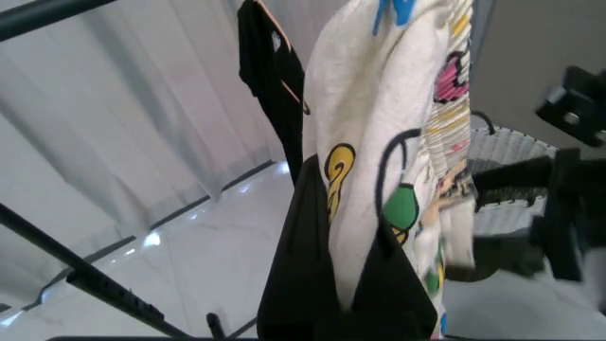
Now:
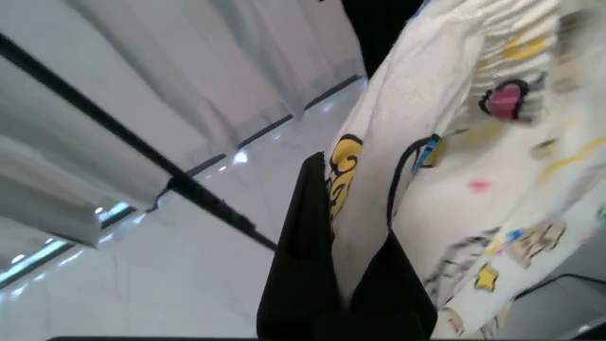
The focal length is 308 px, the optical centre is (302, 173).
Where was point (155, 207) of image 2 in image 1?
[38, 303]
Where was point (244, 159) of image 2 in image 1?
[157, 241]
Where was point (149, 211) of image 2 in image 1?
[27, 308]
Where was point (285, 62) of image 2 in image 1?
[204, 147]
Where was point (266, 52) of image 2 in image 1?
[185, 138]
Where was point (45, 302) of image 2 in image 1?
out of view
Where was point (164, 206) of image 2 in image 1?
[49, 301]
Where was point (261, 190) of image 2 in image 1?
[174, 275]
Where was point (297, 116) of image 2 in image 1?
[215, 198]
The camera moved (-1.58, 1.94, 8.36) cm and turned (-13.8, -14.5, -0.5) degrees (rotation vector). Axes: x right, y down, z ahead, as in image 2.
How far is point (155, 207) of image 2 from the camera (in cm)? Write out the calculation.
In image 1: (38, 303)
Lens distortion: small
Corrected for the turn = (38, 303) rotated by (13.8, 14.5, 0.5) degrees = (161, 208)
Disparity in x = 161 − 155 = 6 px, too small to triangulate
Depth by eye ≈ 166.0 cm
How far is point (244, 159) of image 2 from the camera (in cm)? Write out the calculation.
In image 1: (157, 241)
Lens distortion: small
Corrected for the turn = (157, 241) rotated by (13.8, 14.5, 0.5) degrees = (246, 162)
Disparity in y = 162 − 159 = 3 px, too small to triangulate
Depth by eye ≈ 161.0 cm
